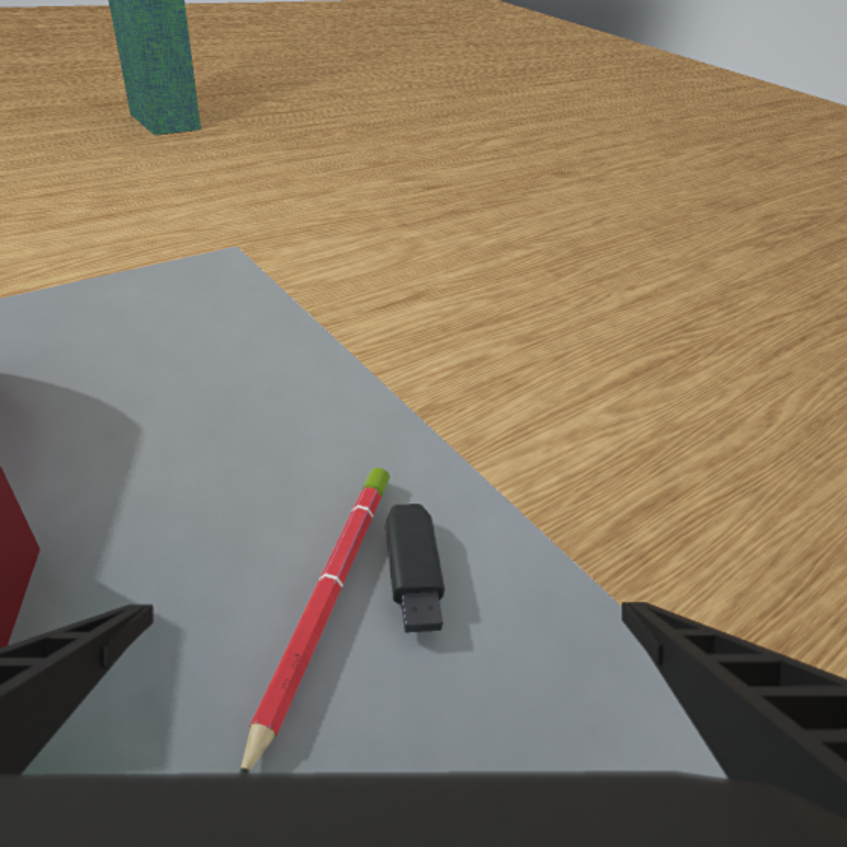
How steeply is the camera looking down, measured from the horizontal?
41 deg
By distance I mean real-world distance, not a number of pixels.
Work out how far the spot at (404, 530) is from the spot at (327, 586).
0.034 m
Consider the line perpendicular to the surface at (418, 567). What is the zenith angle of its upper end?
0 deg
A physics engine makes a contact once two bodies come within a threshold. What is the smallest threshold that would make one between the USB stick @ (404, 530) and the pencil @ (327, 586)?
0.006 m
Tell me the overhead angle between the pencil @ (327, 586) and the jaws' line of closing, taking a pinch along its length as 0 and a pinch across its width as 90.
75 deg
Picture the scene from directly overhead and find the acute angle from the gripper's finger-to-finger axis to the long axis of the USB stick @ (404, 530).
83 deg
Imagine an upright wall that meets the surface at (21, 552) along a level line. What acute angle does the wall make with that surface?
0 deg
